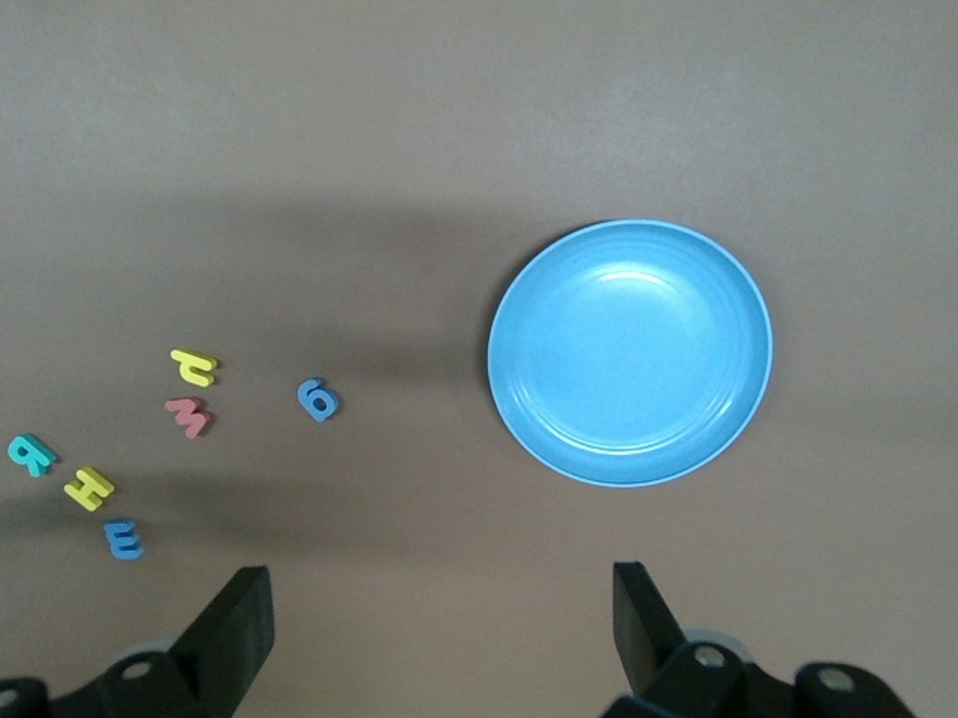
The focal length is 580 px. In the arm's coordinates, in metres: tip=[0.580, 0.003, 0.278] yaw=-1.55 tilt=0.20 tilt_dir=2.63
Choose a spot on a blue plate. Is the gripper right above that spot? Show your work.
Blue plate: pixel (630, 340)
Where the gripper would land: (499, 341)
Offset right in the image ≈ 0.094 m
Offset up in the image ≈ -0.002 m
Image right, in the arm's axes = (cos(yaw), sin(yaw)) = (cos(-1.55), sin(-1.55)) = (0.021, -1.000)
Image up, in the arm's axes = (-sin(yaw), cos(yaw)) = (1.000, 0.021)
Move = offset right × image right + offset up × image up = 0.094 × (0.021, -1.000) + (-0.002) × (1.000, 0.021) = (0.000, -0.094) m
New position = tip + move = (0.580, 0.003) + (0.000, -0.094) = (0.580, -0.091) m
Distance to move = √(0.000² + (-0.094)²) = 0.094 m
Lined up (within 0.02 m)? 0.094 ≥ 0.02, so no
